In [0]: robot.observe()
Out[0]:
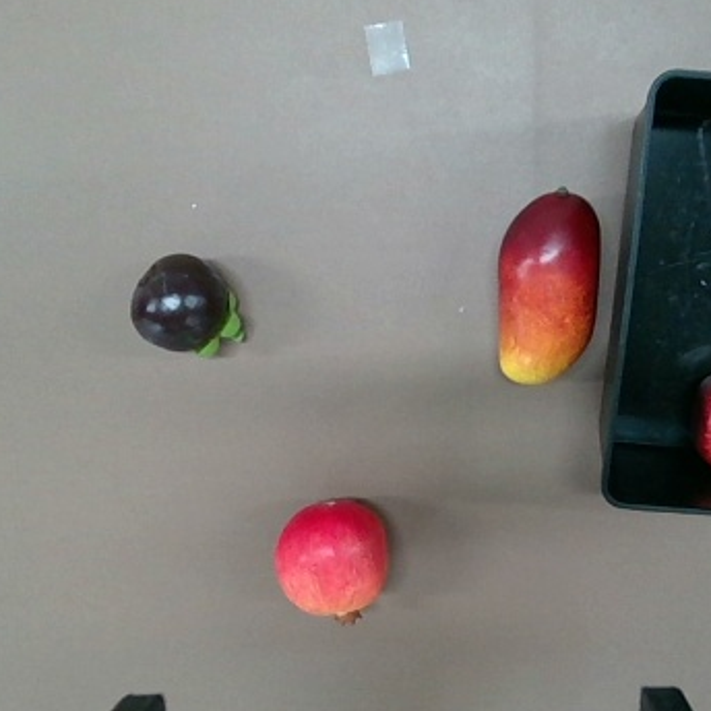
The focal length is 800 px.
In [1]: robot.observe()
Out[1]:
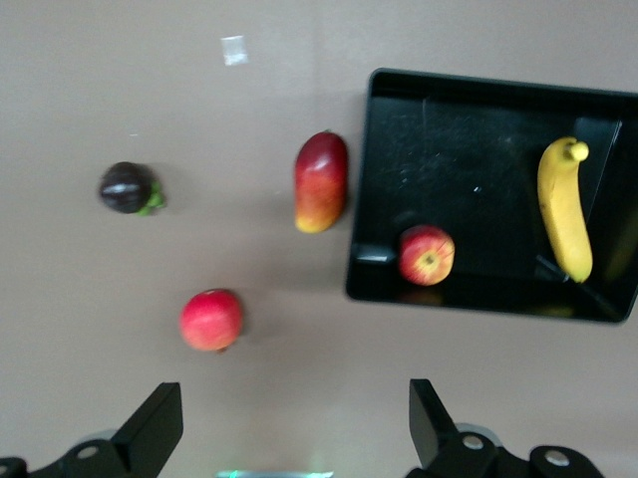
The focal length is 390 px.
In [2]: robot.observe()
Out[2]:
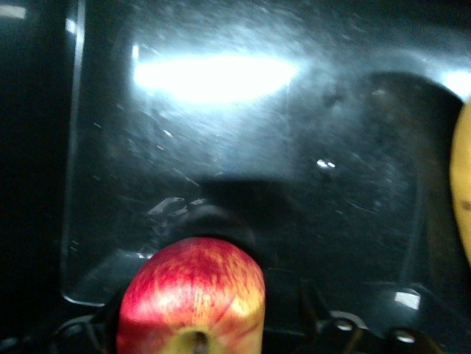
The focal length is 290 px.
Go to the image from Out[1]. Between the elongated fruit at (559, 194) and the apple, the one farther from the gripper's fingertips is the elongated fruit.
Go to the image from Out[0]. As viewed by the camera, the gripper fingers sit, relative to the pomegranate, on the right.
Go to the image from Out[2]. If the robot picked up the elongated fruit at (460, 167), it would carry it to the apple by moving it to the left in the frame.
